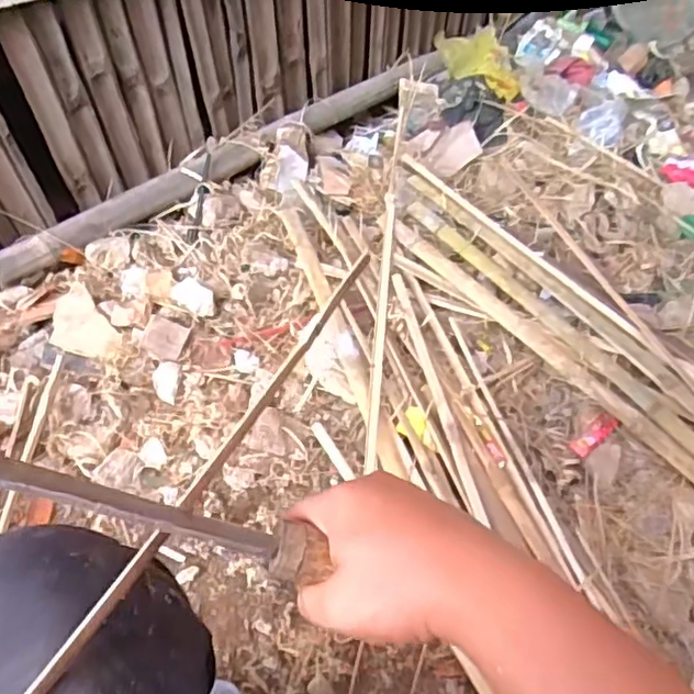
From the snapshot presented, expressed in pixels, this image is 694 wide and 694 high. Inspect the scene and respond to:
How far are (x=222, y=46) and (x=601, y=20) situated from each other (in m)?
0.82

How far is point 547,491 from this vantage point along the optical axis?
2.731ft

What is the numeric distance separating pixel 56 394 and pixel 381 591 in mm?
623

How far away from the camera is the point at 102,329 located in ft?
2.84

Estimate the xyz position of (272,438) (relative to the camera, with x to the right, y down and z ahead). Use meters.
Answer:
(-0.094, 0.116, 0.857)

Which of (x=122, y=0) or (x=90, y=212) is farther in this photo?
(x=90, y=212)

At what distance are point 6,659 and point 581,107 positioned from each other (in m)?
1.20

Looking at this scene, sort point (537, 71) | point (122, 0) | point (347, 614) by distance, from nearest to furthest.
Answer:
point (347, 614)
point (122, 0)
point (537, 71)

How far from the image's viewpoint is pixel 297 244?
3.240ft

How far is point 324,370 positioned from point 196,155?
39.7 centimetres

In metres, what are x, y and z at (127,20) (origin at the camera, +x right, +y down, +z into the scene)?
(-0.277, -0.414, 0.855)

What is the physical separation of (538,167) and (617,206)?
14.5 centimetres

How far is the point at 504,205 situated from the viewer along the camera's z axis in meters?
1.08

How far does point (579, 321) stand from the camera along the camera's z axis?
930mm

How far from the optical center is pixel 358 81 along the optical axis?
1194 millimetres

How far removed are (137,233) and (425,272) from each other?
0.41 metres

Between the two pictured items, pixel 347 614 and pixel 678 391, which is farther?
pixel 678 391

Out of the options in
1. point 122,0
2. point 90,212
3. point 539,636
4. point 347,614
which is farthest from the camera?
point 90,212

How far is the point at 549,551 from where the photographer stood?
0.74m

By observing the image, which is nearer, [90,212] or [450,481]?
[450,481]

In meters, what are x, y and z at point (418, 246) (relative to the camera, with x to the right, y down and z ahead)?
(0.106, -0.148, 0.992)

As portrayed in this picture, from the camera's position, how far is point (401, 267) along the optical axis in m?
0.97

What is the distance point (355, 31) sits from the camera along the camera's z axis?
3.682 ft
